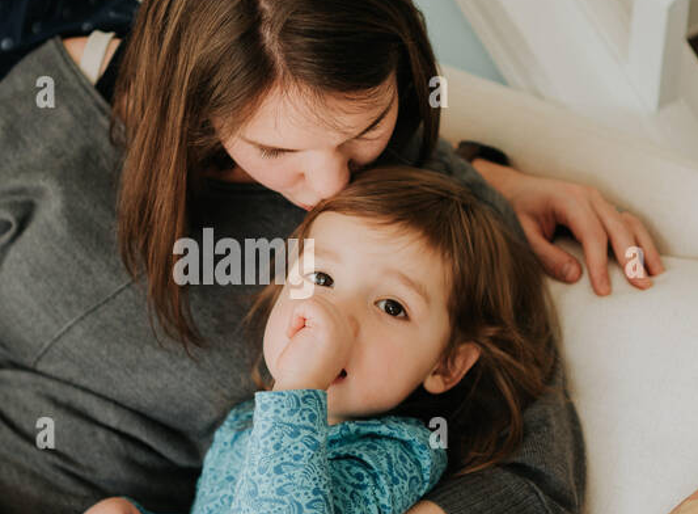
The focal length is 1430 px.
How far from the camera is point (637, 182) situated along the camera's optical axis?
60.5 inches

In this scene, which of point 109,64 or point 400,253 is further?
point 109,64

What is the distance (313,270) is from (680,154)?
27.1 inches

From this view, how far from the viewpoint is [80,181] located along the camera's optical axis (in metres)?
1.44

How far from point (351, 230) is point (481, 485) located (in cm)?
24

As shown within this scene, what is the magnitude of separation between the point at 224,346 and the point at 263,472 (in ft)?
1.13

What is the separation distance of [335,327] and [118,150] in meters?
0.41

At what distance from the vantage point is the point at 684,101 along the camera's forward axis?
188 centimetres

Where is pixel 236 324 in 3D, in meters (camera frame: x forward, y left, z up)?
(1.39, 0.11, -0.07)

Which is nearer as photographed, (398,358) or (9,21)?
(398,358)

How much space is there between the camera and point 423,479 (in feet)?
3.99

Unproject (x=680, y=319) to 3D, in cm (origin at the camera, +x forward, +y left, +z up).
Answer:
(134, -30, -6)

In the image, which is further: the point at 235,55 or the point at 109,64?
the point at 109,64

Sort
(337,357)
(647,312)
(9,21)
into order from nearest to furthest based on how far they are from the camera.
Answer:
(337,357) → (647,312) → (9,21)

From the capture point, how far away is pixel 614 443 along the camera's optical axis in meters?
1.31

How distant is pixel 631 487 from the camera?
51.0 inches

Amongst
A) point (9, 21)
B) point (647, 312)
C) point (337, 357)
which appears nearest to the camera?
point (337, 357)

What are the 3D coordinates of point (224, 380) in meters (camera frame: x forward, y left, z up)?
(1.38, 0.12, -0.12)

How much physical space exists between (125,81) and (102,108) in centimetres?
8

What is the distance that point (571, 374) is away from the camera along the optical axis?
4.44ft

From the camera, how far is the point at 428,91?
52.6 inches

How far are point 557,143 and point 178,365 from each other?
501mm

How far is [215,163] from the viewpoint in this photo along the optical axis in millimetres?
1435
